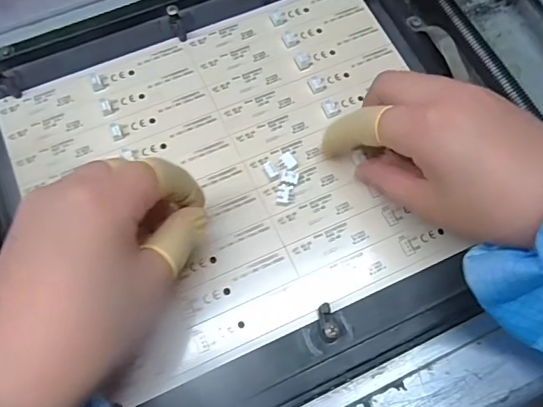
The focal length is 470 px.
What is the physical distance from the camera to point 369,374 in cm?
24.9

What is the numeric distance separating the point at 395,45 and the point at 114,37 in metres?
0.192

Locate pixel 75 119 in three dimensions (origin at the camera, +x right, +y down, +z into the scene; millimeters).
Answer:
(-125, -53, 297)

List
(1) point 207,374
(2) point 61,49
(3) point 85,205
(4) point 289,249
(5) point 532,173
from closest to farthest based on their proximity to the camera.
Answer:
(3) point 85,205 < (5) point 532,173 < (1) point 207,374 < (4) point 289,249 < (2) point 61,49

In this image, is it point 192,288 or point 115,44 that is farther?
point 115,44

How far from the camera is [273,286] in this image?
0.882 ft

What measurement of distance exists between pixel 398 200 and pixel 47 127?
0.716 feet

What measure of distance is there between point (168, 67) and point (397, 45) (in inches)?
6.18

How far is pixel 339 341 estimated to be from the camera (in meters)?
0.259

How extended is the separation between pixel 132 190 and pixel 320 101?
0.535 feet

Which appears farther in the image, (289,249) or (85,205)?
(289,249)

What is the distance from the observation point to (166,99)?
1.005ft

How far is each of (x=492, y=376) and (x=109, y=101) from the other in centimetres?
27.3

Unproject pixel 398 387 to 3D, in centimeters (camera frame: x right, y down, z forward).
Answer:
(6.5, 9.4, 24.2)

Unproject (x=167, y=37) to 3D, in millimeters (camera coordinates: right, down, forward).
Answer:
(-72, -115, 324)

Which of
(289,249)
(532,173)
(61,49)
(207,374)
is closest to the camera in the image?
(532,173)

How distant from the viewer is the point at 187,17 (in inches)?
12.68

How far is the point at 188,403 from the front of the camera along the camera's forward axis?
24.0 centimetres

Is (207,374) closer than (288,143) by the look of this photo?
Yes

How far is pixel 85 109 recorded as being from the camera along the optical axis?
0.984 feet

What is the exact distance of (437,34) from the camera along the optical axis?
0.302 m

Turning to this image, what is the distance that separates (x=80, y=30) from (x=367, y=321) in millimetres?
265

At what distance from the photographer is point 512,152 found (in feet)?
0.683
